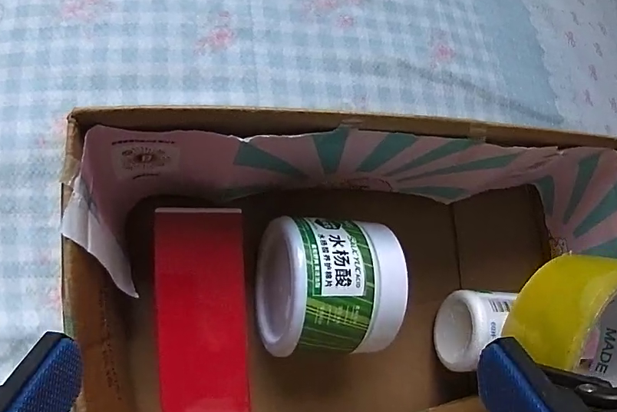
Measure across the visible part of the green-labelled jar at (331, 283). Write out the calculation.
True span ≈ 6.0 cm
Opposite edges: (331, 221), (331, 351)
Apparent span = 351 - 221 = 130 px
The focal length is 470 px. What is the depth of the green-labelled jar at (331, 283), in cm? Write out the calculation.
Distance from the camera = focal length * true span / apparent span = 470 * 6.0 / 130 = 21.7 cm
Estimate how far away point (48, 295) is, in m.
0.23
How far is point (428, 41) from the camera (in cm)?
32.1
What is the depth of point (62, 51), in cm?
25.3
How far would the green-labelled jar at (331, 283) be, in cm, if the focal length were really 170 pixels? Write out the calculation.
Distance from the camera = focal length * true span / apparent span = 170 * 6.0 / 130 = 7.8 cm
